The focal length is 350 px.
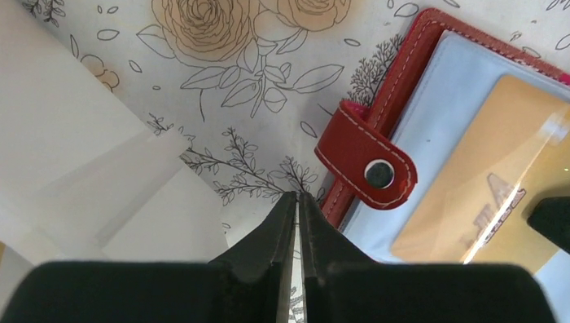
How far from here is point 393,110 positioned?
0.428ft

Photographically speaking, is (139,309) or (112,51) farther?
(112,51)

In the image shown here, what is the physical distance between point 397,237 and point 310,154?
0.169 feet

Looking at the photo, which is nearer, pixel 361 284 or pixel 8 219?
pixel 361 284

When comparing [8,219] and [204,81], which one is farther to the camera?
[204,81]

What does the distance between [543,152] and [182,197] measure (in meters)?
0.134

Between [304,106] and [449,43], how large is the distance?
57mm

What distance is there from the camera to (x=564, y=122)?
0.392ft

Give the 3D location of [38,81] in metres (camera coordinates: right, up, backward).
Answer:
(-0.074, 0.024, -0.108)

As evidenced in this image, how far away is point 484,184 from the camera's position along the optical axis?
0.133 m

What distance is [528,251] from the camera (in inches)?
5.43

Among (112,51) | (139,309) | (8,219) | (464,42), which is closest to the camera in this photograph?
(139,309)

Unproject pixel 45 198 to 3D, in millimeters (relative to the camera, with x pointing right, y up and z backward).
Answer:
(-52, -8, -78)

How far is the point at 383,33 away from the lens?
126 mm

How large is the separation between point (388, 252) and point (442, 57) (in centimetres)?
8.2

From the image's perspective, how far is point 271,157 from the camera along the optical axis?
147mm

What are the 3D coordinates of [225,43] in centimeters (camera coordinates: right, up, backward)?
(-2.2, 4.4, -13.2)

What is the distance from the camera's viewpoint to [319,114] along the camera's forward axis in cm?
13.8

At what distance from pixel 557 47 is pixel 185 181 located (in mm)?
148

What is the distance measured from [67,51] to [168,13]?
4.3cm

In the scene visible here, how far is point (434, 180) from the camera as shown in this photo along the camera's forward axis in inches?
5.37

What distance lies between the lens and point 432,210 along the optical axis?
0.141m

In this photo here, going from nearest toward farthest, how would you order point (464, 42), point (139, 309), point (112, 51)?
point (139, 309), point (464, 42), point (112, 51)
